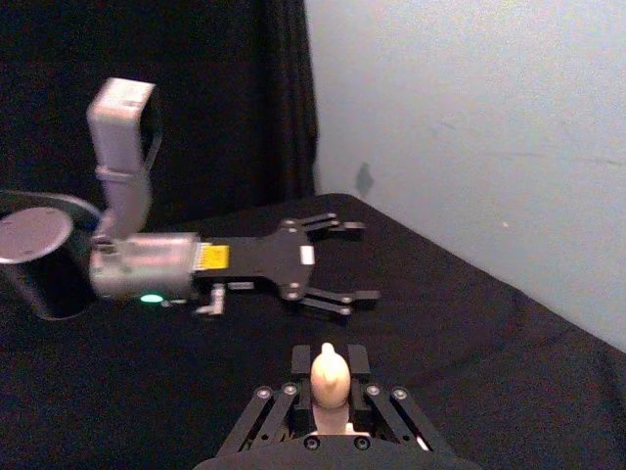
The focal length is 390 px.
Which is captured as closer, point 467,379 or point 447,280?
point 467,379

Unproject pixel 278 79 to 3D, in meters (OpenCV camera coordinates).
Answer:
(-0.072, -0.344, 0.850)

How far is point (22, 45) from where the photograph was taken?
26.98 inches

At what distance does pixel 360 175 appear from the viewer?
776 millimetres

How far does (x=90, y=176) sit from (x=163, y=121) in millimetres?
192

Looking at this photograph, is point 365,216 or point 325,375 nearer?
point 325,375

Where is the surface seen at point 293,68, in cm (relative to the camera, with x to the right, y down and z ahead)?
(-3.7, -36.7, 84.1)

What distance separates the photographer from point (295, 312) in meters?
0.304

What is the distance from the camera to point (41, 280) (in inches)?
11.04

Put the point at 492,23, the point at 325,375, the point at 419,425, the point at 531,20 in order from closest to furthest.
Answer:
the point at 419,425
the point at 325,375
the point at 531,20
the point at 492,23

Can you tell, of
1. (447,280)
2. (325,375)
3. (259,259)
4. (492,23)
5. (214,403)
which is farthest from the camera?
(447,280)

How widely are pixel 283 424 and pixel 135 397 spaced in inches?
11.70

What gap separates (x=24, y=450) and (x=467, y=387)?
0.375 metres

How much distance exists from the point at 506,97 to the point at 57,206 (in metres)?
0.469

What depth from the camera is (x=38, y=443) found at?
1.028ft

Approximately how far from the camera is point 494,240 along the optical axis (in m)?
0.502

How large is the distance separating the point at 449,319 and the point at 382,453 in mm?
369

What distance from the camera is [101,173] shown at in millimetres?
223

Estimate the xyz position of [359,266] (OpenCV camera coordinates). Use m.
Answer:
(0.070, 0.045, 0.555)

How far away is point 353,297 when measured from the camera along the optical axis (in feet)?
0.970

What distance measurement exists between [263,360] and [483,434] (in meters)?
0.208

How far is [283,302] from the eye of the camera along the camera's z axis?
0.297m

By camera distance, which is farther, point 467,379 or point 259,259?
point 467,379
